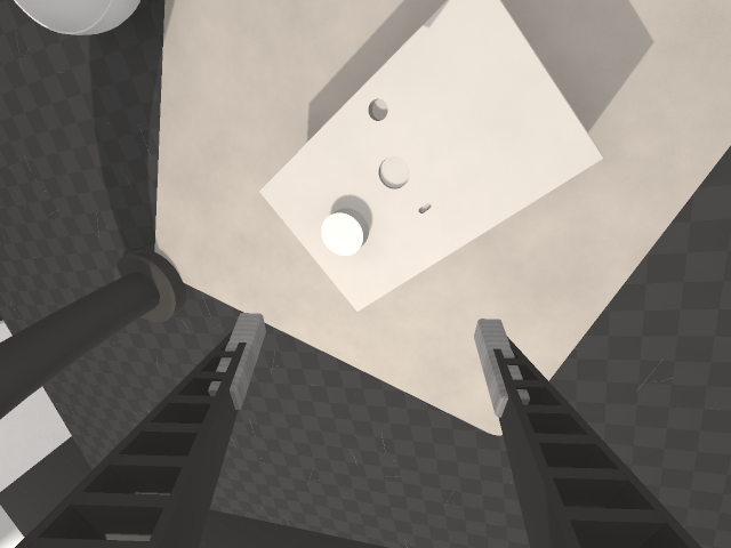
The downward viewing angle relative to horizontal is 60 deg.
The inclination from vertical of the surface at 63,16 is 23 deg.
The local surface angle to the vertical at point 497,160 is 90 deg.
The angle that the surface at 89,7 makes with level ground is 45 deg.
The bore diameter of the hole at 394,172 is 2 cm.
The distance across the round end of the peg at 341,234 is 3 cm.
